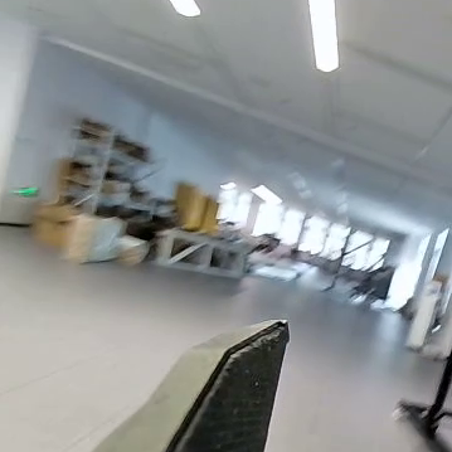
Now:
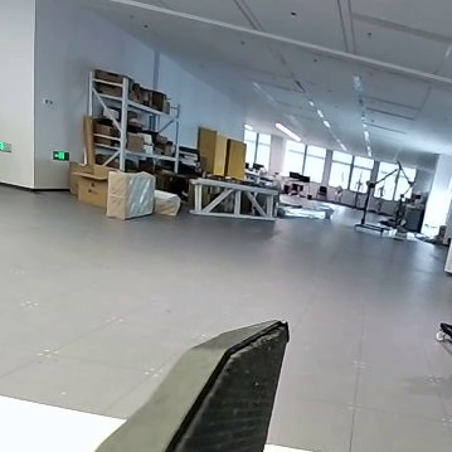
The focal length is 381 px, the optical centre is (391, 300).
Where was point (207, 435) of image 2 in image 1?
on the gripper
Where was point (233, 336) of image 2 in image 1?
on the gripper
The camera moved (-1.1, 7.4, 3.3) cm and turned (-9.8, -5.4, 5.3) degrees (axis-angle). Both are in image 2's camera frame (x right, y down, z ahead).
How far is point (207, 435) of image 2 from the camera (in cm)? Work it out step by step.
In image 1: it moves with the camera, so can't triangulate
Estimated depth ≈ 6.1 cm
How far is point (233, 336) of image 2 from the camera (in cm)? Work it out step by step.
In image 1: it moves with the camera, so can't triangulate
Estimated depth ≈ 7.9 cm
